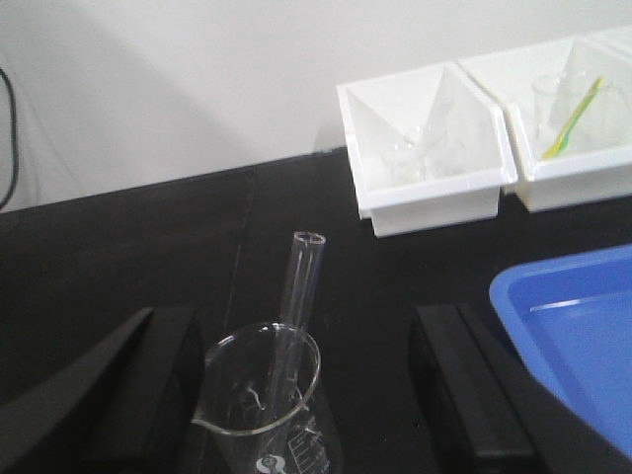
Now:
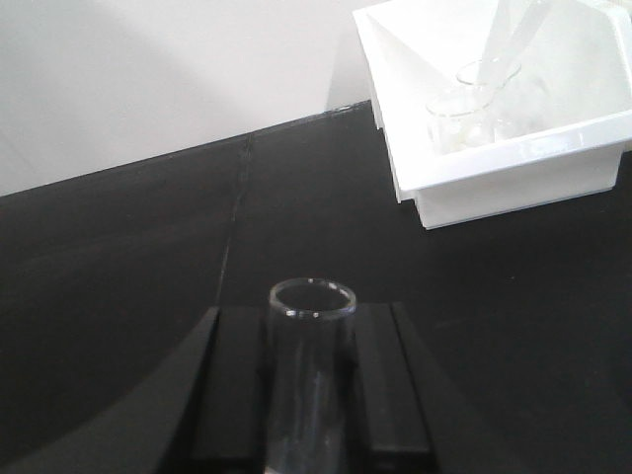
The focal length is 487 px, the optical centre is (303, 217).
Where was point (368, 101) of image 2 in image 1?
[345, 147]
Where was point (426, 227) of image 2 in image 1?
[377, 236]
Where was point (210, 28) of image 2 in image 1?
[231, 86]
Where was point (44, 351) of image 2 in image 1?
[110, 309]
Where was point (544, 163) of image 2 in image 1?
[451, 197]
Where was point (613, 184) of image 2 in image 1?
[496, 214]
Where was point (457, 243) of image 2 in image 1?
[396, 247]
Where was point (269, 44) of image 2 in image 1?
[274, 101]
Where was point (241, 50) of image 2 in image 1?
[253, 104]
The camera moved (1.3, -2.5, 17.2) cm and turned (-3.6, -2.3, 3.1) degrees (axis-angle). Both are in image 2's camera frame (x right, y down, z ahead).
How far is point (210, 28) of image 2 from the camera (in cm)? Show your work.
Match in image 1: (231, 86)
Lens distortion: small
Corrected for the turn = (231, 86) rotated by (3.6, 2.3, -3.1) degrees = (242, 57)
Disparity in x = 242 - 210 = 32 px
Pixels from centre = 242 - 303 = -61 px
Depth = (focal length × move right - pixels from centre × move ahead) / disparity = (487 × 1.3 - (-61) × 17.2) / 32 = (633.1 - (-1049.2)) / 32 = 1682.3 / 32 = 52.6 cm
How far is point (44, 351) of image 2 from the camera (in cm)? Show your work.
Match in image 1: (110, 309)
Lens distortion: small
Corrected for the turn = (110, 309) rotated by (3.6, 2.3, -3.1) degrees = (138, 286)
Disparity in x = 138 - 44 = 94 px
Pixels from centre = 138 - 303 = -165 px
Depth = (focal length × move right - pixels from centre × move ahead) / disparity = (487 × 1.3 - (-165) × 17.2) / 94 = (633.1 - (-2838)) / 94 = 3471.1 / 94 = 36.9 cm
